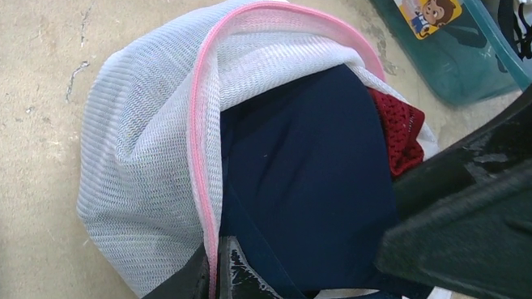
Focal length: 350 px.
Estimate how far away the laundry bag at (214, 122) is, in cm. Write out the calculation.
True span ~ 15.2 cm
Edge pixels: (95, 242), (323, 13)
Apparent span = sqrt((323 - 95)**2 + (242 - 13)**2) = 323 px
Depth = focal length * true span / apparent span = 350 * 15.2 / 323 = 16.5 cm
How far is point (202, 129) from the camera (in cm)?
13.1
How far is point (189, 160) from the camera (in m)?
0.129
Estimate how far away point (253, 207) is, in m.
0.160
